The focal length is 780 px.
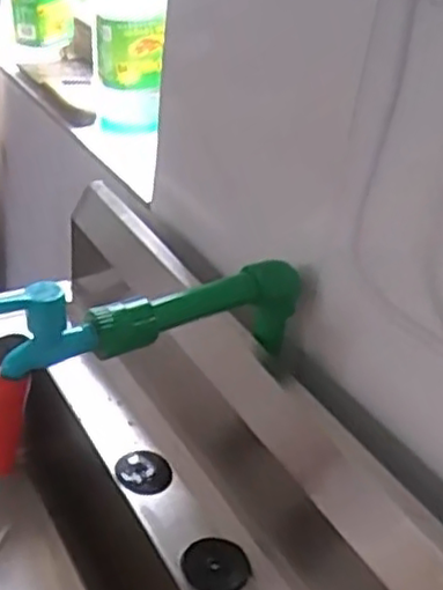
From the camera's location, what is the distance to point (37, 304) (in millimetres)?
519

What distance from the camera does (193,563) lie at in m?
0.632

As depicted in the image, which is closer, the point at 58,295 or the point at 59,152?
the point at 58,295

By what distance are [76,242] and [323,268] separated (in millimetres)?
406

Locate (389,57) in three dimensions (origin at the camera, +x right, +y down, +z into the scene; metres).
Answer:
(0.099, -0.143, 0.499)

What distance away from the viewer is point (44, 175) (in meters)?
1.468

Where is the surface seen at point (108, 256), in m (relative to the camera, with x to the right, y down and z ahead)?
(-0.147, -0.049, 0.996)

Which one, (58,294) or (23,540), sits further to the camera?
(23,540)

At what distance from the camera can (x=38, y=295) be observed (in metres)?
0.520

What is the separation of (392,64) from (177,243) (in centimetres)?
47.0

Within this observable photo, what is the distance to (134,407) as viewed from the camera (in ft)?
2.579

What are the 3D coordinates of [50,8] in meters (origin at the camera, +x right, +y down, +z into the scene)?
(-0.308, -0.512, 1.394)

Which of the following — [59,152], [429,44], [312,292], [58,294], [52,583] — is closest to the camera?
[429,44]

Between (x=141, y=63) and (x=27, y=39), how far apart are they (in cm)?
45.9

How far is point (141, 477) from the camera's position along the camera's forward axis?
714 mm

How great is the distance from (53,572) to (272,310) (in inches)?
16.15

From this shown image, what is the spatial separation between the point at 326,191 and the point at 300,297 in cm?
22.5

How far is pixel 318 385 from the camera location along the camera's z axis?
0.677 m

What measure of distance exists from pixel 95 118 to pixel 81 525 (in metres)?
0.574

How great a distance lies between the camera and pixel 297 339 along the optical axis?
26.66 inches

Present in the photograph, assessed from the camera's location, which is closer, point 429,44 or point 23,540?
point 429,44

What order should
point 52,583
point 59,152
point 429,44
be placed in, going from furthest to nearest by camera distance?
point 59,152, point 52,583, point 429,44

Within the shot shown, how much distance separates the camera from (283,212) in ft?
2.861
